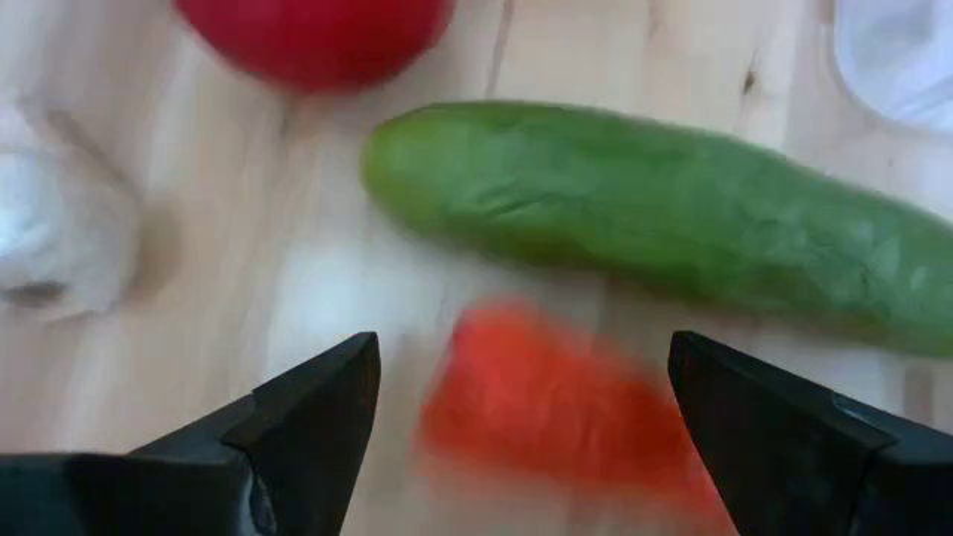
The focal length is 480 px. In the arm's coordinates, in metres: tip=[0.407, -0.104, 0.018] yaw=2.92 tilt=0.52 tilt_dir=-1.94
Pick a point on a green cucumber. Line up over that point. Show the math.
Green cucumber: at (646, 200)
Where the gripper would land: (512, 357)
Gap right in the image: about 0.023 m
Gap up in the image: about 0.032 m
Image right, in the arm's axes = (cos(yaw), sin(yaw)) = (cos(2.92), sin(2.92)) = (-0.976, 0.220)
Image up, in the arm's axes = (-sin(yaw), cos(yaw)) = (-0.220, -0.976)
Move = gap right * image right + gap up * image up = 0.023 * (-0.976, 0.220) + 0.032 * (-0.220, -0.976) = (-0.029, -0.026) m
Target = tip + move = (0.407, -0.104) + (-0.029, -0.026) = (0.378, -0.130) m
Distance to move = sqrt((-0.029)^2 + (-0.026)^2) = 0.039 m
Already lined up (within 0.02 m)? 0.039 >= 0.02, so no
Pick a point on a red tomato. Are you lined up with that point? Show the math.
Red tomato: at (325, 45)
Where the gripper would land: (512, 357)
Gap right in the image: about -0.043 m
Gap up in the image: about 0.062 m
Image right, in the arm's axes = (cos(yaw), sin(yaw)) = (cos(2.92), sin(2.92)) = (-0.976, 0.220)
Image up, in the arm's axes = (-sin(yaw), cos(yaw)) = (-0.220, -0.976)
Move = gap right * image right + gap up * image up = -0.043 * (-0.976, 0.220) + 0.062 * (-0.220, -0.976) = (0.028, -0.070) m
Target = tip + move = (0.407, -0.104) + (0.028, -0.070) = (0.435, -0.174) m
Distance to move = sqrt(0.028^2 + (-0.070)^2) = 0.075 m
Lined up (within 0.02 m)? 0.075 >= 0.02, so no
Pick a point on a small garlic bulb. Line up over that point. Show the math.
Small garlic bulb: at (70, 224)
Where the gripper would land: (512, 357)
Gap right in the image: about -0.100 m
Gap up in the image: about 0.029 m
Image right, in the arm's axes = (cos(yaw), sin(yaw)) = (cos(2.92), sin(2.92)) = (-0.976, 0.220)
Image up, in the arm's axes = (-sin(yaw), cos(yaw)) = (-0.220, -0.976)
Move = gap right * image right + gap up * image up = -0.100 * (-0.976, 0.220) + 0.029 * (-0.220, -0.976) = (0.091, -0.050) m
Target = tip + move = (0.407, -0.104) + (0.091, -0.050) = (0.498, -0.154) m
Distance to move = sqrt(0.091^2 + (-0.050)^2) = 0.104 m
Already lined up (within 0.02 m)? 0.104 >= 0.02, so no
